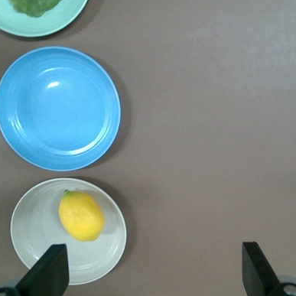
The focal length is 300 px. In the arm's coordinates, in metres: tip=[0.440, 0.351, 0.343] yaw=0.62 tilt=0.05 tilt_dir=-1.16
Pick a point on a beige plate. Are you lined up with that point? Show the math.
Beige plate: pixel (36, 233)
Spot straight below the gripper: (169, 141)
Offset right in the picture ≈ -0.238 m
Offset up in the picture ≈ -0.163 m
Picture right, in the arm's axes = (cos(yaw), sin(yaw)) = (cos(0.62), sin(0.62)) = (0.814, 0.581)
Picture up, in the arm's axes = (-sin(yaw), cos(yaw)) = (-0.581, 0.814)
Move = offset right · picture right + offset up · picture up = -0.238 · (0.814, 0.581) + (-0.163) · (-0.581, 0.814) = (-0.099, -0.271) m
Goal = tip + move = (0.440, 0.351) + (-0.099, -0.271) = (0.341, 0.080) m
Distance to move = √((-0.099)² + (-0.271)²) = 0.289 m
Lined up (within 0.02 m)? 0.289 ≥ 0.02, so no
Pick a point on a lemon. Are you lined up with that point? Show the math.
Lemon: pixel (82, 216)
Spot straight below the gripper: (169, 141)
Offset right in the picture ≈ -0.136 m
Offset up in the picture ≈ -0.107 m
Picture right, in the arm's axes = (cos(yaw), sin(yaw)) = (cos(0.62), sin(0.62)) = (0.814, 0.581)
Picture up, in the arm's axes = (-sin(yaw), cos(yaw)) = (-0.581, 0.814)
Move = offset right · picture right + offset up · picture up = -0.136 · (0.814, 0.581) + (-0.107) · (-0.581, 0.814) = (-0.049, -0.166) m
Goal = tip + move = (0.440, 0.351) + (-0.049, -0.166) = (0.391, 0.185) m
Distance to move = √((-0.049)² + (-0.166)²) = 0.173 m
Lined up (within 0.02 m)? 0.173 ≥ 0.02, so no
